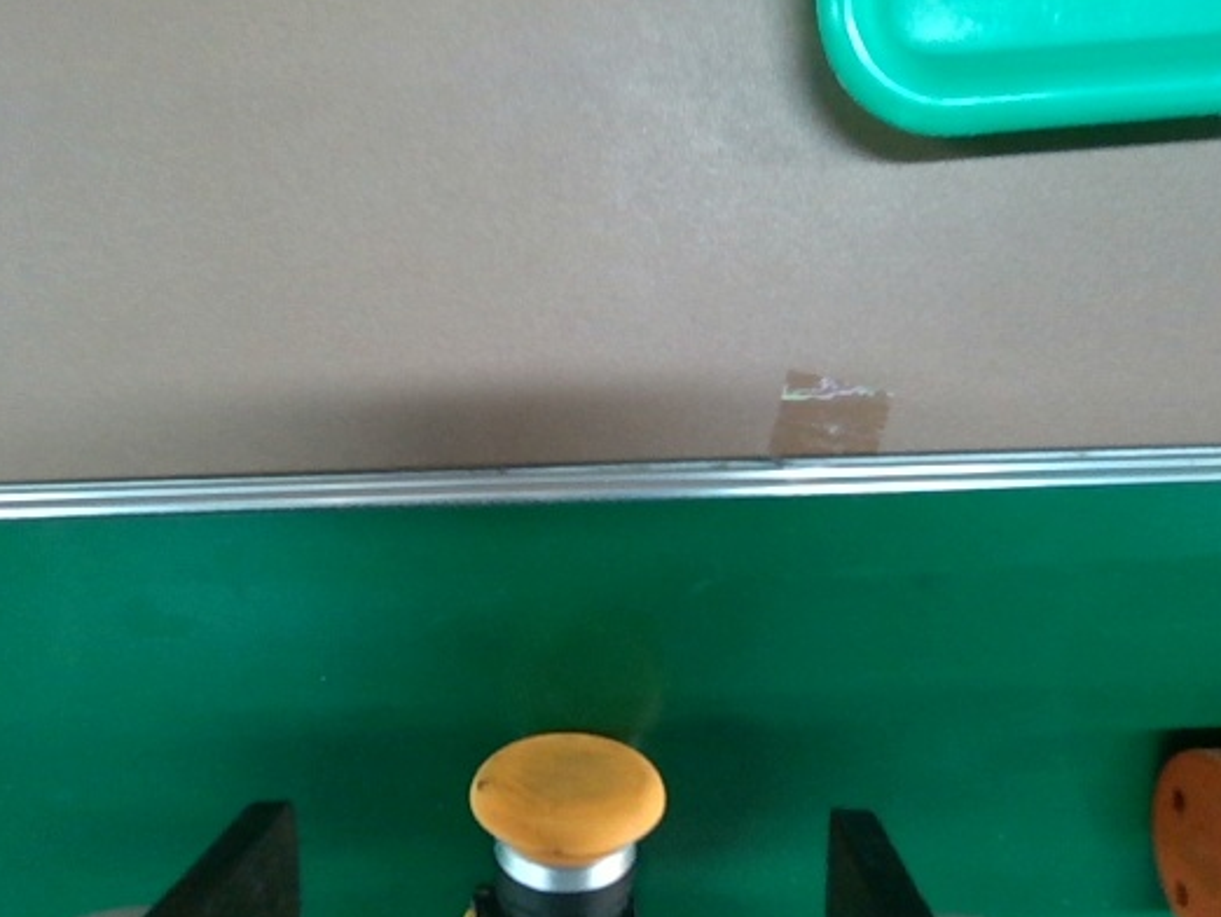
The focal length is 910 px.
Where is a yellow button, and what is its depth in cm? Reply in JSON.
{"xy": [564, 796], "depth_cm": 17.9}
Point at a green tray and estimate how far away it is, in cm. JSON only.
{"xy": [960, 36], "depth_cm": 22.0}
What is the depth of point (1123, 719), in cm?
19.0
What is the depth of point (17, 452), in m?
0.25
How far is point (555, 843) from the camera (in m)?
0.17
